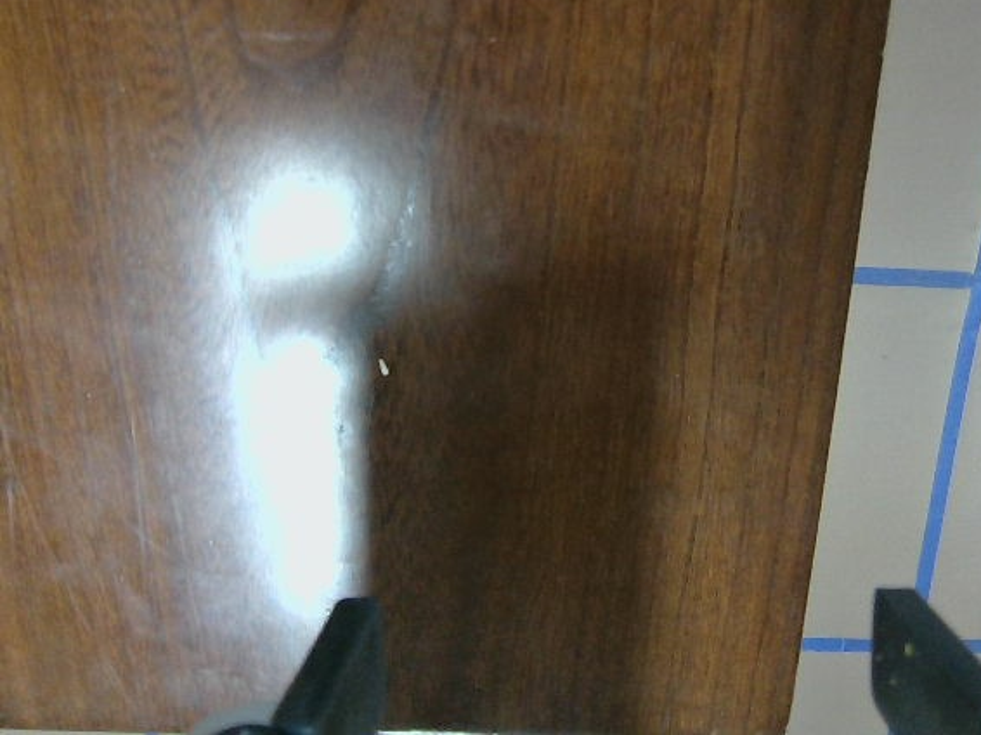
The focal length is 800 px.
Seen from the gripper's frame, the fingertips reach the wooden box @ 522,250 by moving 2.3 cm to the left, 7.0 cm up and 6.8 cm forward.
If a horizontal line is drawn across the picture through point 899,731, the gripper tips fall above it.
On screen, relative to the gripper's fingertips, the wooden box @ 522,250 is higher.
